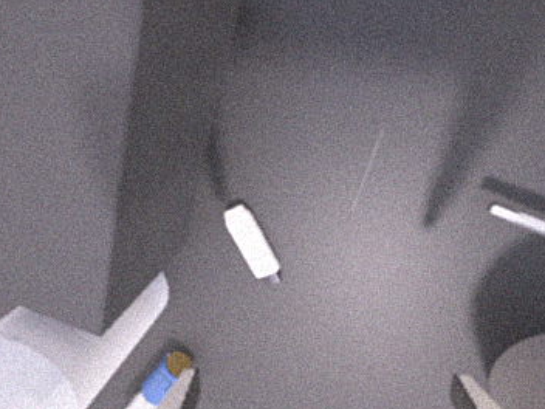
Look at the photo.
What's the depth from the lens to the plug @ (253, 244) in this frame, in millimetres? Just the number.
180
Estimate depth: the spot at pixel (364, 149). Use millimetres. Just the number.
160
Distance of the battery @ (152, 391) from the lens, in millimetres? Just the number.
213
